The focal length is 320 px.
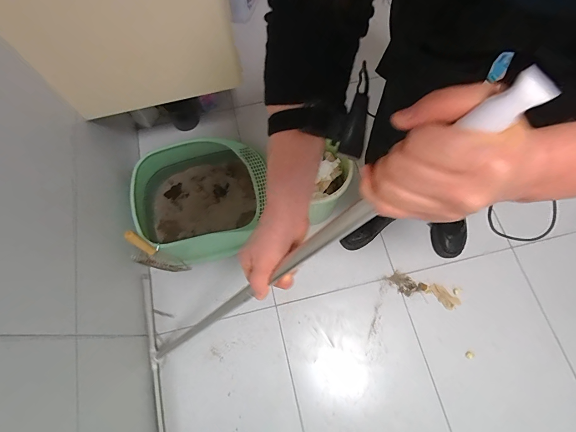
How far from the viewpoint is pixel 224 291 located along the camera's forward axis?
3.429 feet

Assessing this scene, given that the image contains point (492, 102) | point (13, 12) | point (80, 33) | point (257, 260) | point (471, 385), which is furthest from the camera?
point (471, 385)

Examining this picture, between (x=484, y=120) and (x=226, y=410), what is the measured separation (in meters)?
1.001

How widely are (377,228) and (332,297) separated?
0.264 metres

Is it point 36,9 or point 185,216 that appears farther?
point 185,216

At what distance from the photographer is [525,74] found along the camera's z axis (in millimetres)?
170

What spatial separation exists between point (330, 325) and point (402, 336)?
0.740 feet

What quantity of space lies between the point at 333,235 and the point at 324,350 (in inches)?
30.70

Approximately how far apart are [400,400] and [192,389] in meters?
0.610

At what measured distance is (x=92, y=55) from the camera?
0.741 m

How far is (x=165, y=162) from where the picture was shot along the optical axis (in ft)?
3.581

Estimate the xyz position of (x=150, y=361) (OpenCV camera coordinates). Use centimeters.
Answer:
(-38.7, 40.9, 90.0)

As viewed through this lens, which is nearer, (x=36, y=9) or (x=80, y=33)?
(x=36, y=9)

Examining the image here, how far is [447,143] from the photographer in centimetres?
18.6

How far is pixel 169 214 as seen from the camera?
1118 mm

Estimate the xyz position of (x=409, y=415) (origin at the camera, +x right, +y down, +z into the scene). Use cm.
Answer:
(35.4, 58.1, 93.0)

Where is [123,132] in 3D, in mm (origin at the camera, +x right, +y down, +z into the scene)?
(-621, -316, 1205)

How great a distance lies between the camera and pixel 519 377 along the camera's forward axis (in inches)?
38.26

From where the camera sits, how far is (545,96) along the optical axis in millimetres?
167

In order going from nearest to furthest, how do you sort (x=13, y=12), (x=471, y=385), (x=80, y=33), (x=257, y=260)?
(x=257, y=260)
(x=13, y=12)
(x=80, y=33)
(x=471, y=385)

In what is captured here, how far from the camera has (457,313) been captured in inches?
39.67

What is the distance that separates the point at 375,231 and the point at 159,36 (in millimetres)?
815

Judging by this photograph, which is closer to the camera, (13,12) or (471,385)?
(13,12)
